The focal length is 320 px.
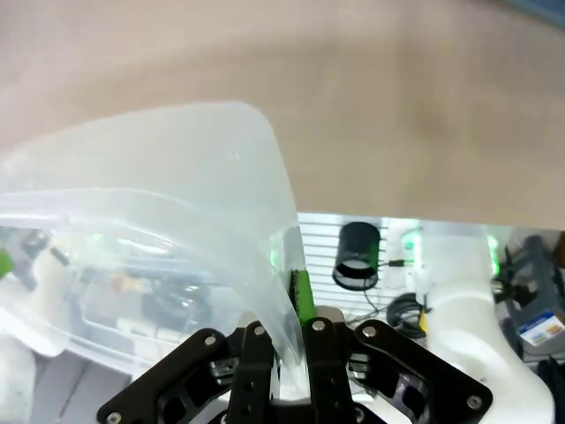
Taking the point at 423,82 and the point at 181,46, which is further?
the point at 181,46

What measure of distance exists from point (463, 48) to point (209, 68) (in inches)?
9.83

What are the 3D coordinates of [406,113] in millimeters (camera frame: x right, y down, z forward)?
(121, -103, 286)

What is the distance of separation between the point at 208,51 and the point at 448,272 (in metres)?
0.427

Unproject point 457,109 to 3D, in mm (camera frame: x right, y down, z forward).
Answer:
(170, -107, 267)

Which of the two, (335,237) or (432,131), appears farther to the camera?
(335,237)

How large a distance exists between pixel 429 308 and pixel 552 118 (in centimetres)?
30.3

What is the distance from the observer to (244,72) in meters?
0.299

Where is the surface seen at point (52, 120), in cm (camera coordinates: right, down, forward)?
(-36.4, -15.6, 39.8)

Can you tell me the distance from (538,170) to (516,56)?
13.5 centimetres

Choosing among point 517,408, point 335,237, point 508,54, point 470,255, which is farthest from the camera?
point 335,237

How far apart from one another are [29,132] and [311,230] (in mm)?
570

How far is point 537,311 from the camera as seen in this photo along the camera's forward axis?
1.123 m

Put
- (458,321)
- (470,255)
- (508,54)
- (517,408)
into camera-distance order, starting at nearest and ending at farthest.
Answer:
1. (508,54)
2. (517,408)
3. (458,321)
4. (470,255)

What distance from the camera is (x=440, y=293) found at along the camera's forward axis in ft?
1.347

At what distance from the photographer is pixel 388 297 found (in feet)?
2.274

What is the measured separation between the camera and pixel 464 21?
0.691 ft

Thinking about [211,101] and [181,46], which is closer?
[181,46]

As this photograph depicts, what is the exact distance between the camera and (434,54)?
9.45 inches

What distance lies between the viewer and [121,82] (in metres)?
0.333

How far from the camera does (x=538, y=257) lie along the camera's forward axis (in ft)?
4.119

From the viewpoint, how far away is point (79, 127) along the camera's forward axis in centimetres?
39.5

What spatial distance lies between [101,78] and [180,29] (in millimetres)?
136
